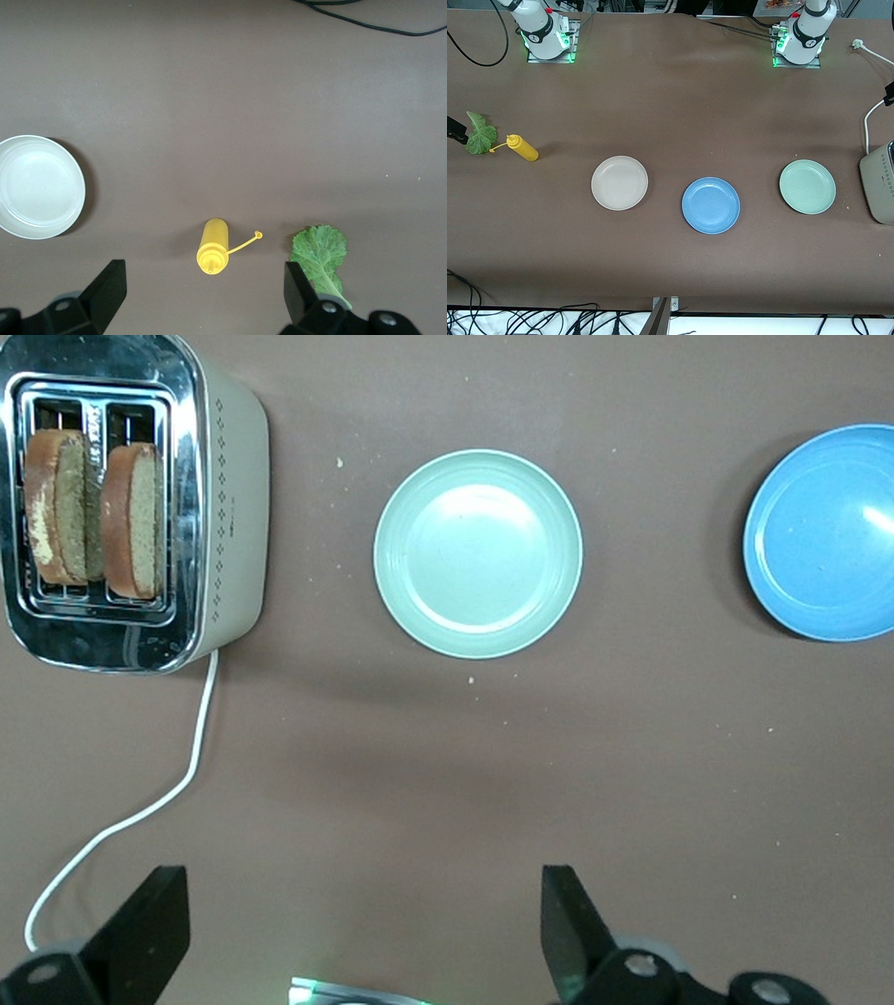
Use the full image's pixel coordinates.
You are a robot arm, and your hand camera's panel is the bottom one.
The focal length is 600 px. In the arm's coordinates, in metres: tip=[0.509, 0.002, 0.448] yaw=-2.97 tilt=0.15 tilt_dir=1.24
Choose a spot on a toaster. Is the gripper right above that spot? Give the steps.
Toaster: pixel (232, 476)
Going straight down, the gripper lands at: (425, 618)
Gap right in the image ≈ -0.147 m
Gap up in the image ≈ 0.133 m
Image right, in the arm's axes = (cos(yaw), sin(yaw)) = (cos(-2.97), sin(-2.97)) = (-0.985, -0.171)
Image up, in the arm's axes = (-sin(yaw), cos(yaw)) = (0.171, -0.985)
Move = gap right × image right + gap up × image up = -0.147 × (-0.985, -0.171) + 0.133 × (0.171, -0.985) = (0.168, -0.106) m
Target = tip + move = (0.509, 0.002) + (0.168, -0.106) = (0.677, -0.104) m
Length of the move = √(0.168² + (-0.106)²) = 0.199 m
Lined up (within 0.02 m)? 0.199 ≥ 0.02, so no
